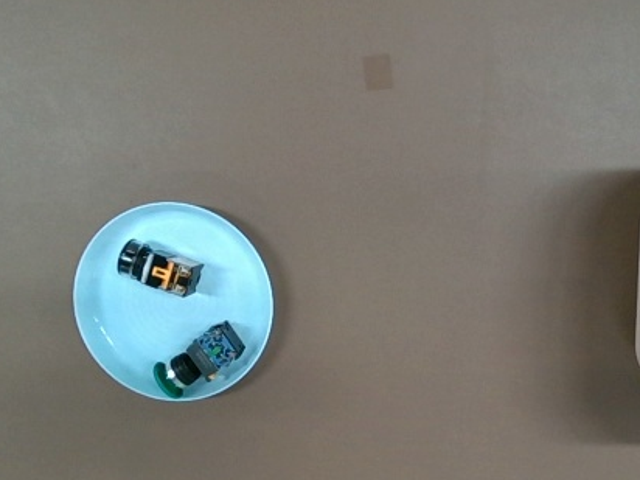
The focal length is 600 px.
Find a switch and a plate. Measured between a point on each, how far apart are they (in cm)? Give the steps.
Switch: at (162, 269), depth ≈ 52.7 cm
Plate: at (106, 323), depth ≈ 56.9 cm
Gap across the image ≈ 8.5 cm
Depth gap = 56.9 - 52.7 = 4.2 cm
Distance = sqrt(gap across the image^2 + depth gap^2) = sqrt(8.5^2 + 4.2^2) = 9.5 cm
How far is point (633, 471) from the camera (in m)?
0.575
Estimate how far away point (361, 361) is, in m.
0.570
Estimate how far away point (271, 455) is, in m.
0.587
